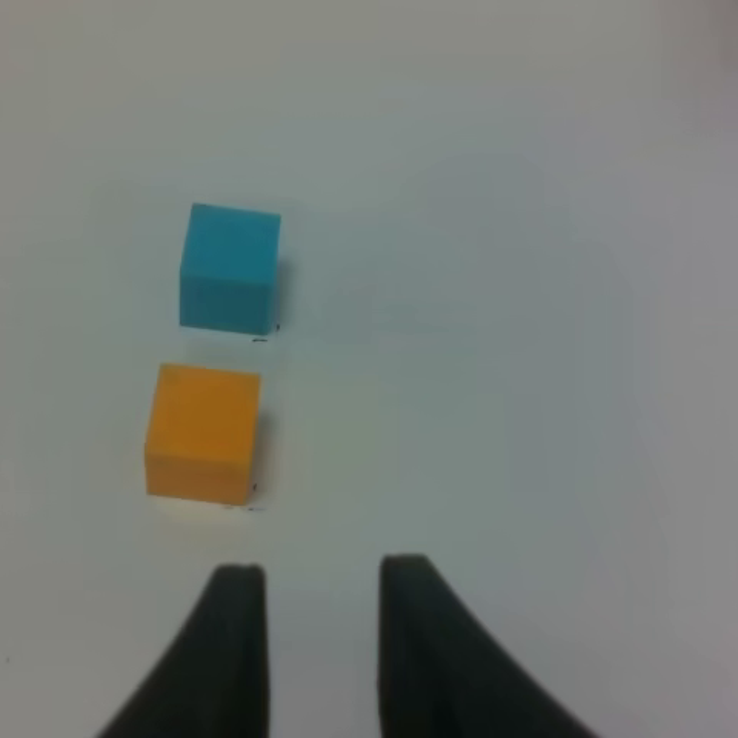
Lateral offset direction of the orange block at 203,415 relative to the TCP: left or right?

left

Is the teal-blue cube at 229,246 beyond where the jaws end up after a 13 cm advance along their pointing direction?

Yes.

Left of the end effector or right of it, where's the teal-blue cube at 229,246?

left

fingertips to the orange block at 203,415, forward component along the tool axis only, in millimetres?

223

